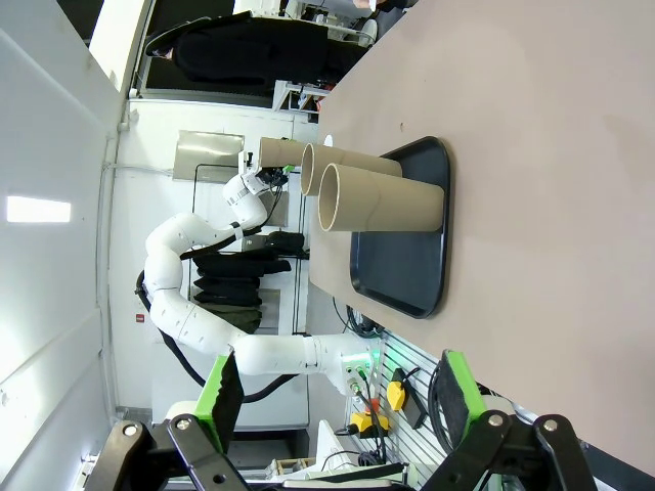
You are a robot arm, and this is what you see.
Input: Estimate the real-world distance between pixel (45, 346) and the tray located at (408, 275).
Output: About 10.3 ft apart.
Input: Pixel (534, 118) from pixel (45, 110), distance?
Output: Around 10.3 ft, point to point.
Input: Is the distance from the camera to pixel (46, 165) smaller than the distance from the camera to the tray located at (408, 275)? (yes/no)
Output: No.
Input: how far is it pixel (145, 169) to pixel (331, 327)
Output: That's roughly 9.1 ft.
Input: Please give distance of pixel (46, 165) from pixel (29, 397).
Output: Best guess: 5.9 ft.
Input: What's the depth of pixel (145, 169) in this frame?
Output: About 12.8 ft from the camera.
